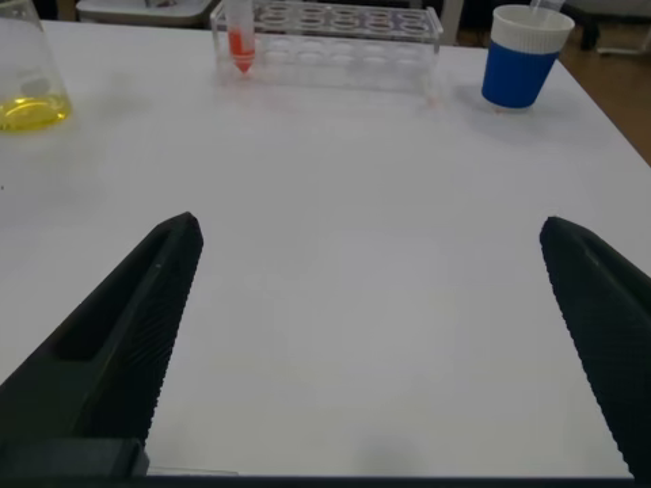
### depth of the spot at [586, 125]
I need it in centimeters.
46.4 cm

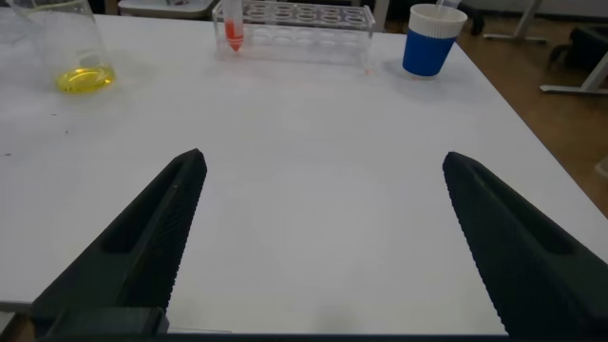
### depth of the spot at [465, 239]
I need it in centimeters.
27.0 cm

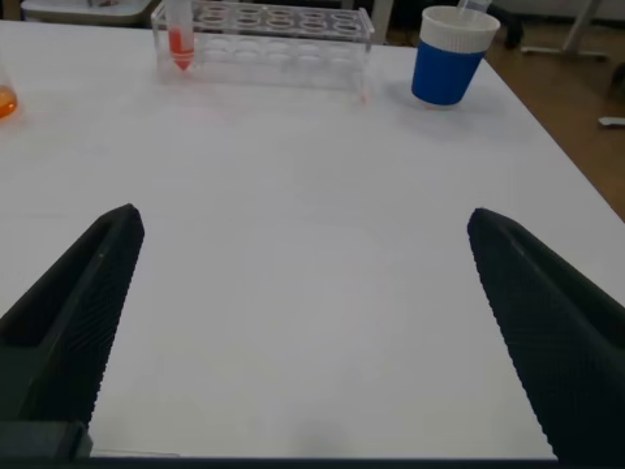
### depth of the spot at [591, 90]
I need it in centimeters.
250.2 cm

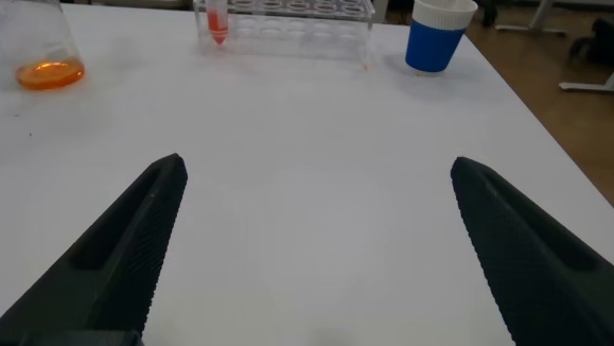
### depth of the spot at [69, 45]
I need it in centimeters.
39.7 cm

